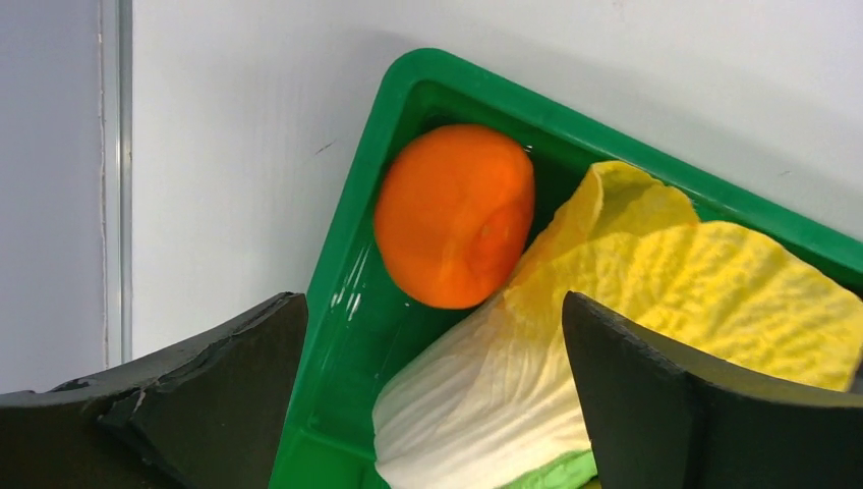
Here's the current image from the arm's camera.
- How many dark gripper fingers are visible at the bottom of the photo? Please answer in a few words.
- Two gripper fingers.
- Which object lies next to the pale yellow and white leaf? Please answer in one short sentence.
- A round orange object lies next to the leaf.
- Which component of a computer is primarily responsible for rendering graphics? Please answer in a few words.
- The graphics processing unit (GPU).
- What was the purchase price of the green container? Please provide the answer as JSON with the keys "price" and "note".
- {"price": null, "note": "The purchase price cannot be determined from the photo."}
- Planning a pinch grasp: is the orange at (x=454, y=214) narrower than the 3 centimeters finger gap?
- No
